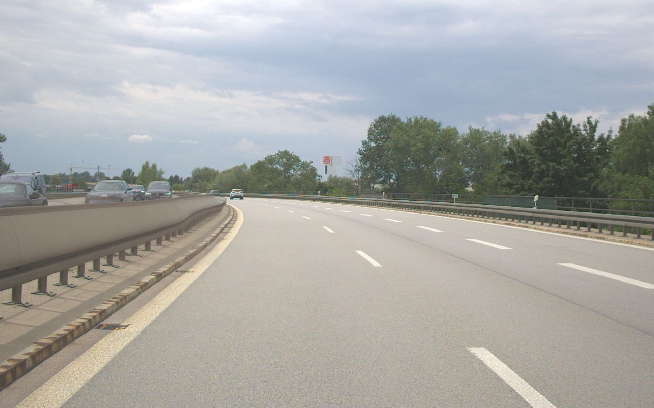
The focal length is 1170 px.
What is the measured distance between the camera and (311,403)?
26.4 ft

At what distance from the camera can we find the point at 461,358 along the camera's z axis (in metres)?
10.2

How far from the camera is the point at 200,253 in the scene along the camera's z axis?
24995mm

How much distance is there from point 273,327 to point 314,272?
7821mm

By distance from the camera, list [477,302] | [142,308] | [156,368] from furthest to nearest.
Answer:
[477,302] → [142,308] → [156,368]

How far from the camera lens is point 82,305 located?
43.3 ft

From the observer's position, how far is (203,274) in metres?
20.0

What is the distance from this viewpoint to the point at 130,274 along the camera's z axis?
1784 centimetres

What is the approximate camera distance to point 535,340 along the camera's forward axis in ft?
37.2

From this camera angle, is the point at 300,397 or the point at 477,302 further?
the point at 477,302

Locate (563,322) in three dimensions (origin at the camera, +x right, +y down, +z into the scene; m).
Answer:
(2.66, 1.36, 12.99)

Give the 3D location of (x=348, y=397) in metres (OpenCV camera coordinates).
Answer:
(0.17, 1.39, 8.23)

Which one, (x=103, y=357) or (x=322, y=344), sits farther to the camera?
(x=322, y=344)

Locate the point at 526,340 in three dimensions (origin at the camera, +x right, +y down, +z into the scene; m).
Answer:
(1.96, 1.36, 11.33)

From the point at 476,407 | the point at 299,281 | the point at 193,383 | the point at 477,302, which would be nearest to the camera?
the point at 476,407

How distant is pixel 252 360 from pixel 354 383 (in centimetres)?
133

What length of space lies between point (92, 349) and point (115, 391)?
226cm

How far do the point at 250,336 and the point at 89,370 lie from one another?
2414 millimetres

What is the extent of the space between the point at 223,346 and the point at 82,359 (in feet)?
4.77

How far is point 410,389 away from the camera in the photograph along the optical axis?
338 inches

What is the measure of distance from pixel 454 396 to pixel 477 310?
19.2 feet

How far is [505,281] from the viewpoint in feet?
60.6
